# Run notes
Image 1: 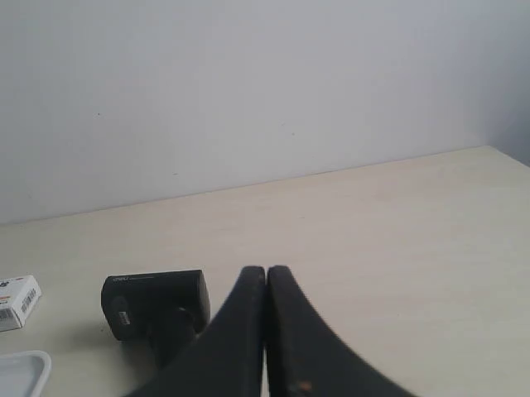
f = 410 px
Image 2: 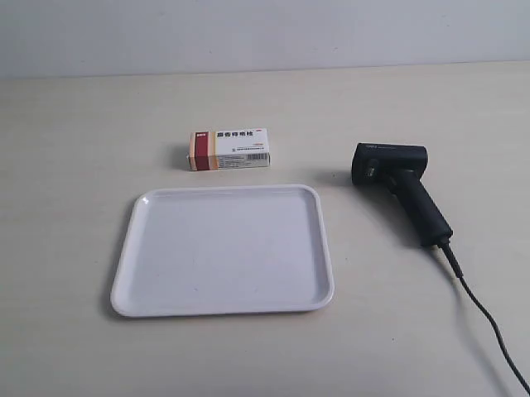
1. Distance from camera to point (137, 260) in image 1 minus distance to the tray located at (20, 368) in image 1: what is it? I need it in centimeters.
14.7
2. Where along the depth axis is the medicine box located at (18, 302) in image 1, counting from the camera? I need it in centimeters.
45.3
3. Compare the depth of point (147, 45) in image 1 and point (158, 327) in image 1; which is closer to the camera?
point (158, 327) in image 1
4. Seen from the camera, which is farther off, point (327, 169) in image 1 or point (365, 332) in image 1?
point (327, 169) in image 1
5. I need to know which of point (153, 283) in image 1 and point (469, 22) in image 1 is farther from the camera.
point (469, 22) in image 1
